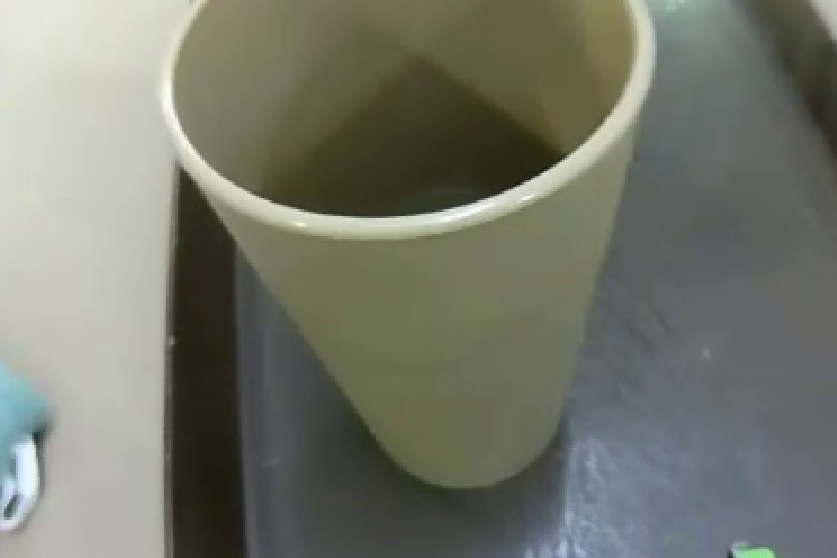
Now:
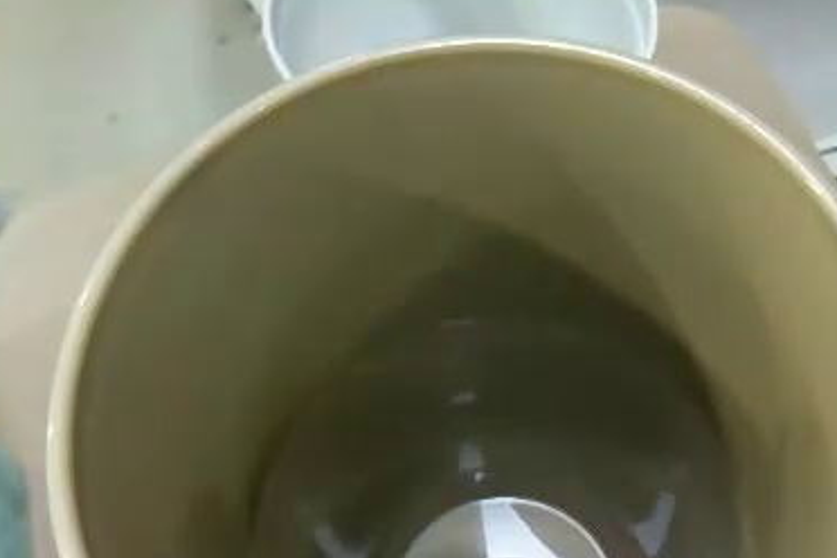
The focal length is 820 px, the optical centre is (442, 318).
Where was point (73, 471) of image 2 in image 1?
on the gripper
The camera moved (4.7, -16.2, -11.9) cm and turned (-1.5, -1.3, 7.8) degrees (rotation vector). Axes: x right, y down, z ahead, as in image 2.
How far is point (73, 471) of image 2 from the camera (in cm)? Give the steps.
In image 1: it moves with the camera, so can't triangulate
Estimated depth ≈ 8.5 cm
